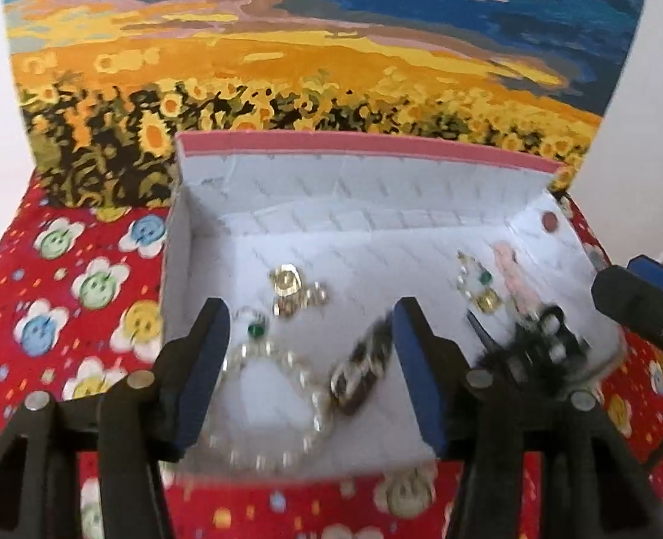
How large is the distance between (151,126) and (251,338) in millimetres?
147

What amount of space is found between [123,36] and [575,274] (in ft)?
1.171

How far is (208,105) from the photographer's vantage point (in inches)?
7.93

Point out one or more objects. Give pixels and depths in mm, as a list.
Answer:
- white box (218,220): 237 mm
- gold pendant (287,283): 234 mm
- red flowered cloth (75,316): 189 mm

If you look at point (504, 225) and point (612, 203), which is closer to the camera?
point (504, 225)

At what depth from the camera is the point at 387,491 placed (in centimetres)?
17.3

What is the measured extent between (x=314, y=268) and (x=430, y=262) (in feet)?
0.287

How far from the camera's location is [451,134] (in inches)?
9.99

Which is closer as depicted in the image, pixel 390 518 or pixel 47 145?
pixel 390 518

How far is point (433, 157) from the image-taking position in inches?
8.61

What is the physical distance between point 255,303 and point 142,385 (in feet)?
0.488

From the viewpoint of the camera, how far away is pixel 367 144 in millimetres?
200

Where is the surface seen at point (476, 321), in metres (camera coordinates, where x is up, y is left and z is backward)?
(-0.038, -0.100, -0.240)

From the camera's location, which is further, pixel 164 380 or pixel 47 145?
pixel 47 145

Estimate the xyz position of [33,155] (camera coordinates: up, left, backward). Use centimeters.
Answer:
(7.4, 21.6, -19.1)

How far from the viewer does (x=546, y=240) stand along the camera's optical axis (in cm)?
27.4

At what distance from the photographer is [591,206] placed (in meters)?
0.458

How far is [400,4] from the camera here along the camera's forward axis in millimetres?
173
